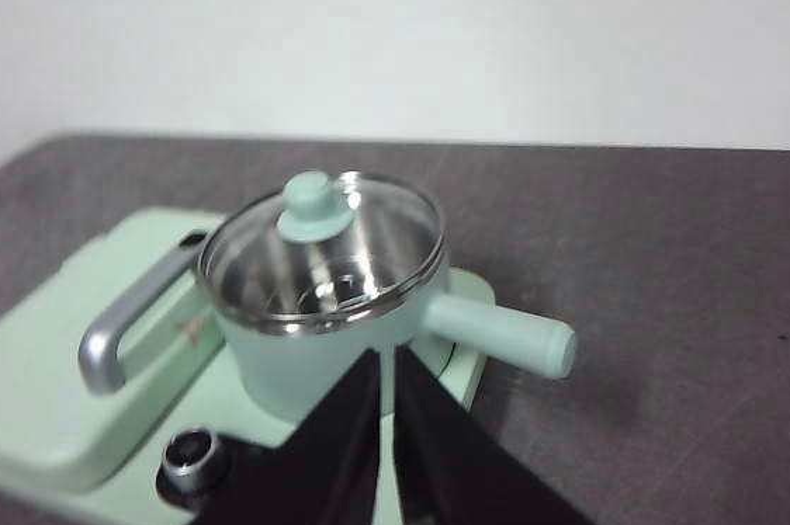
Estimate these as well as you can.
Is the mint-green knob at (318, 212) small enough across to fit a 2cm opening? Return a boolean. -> False
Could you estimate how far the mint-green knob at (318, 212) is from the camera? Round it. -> 37cm.
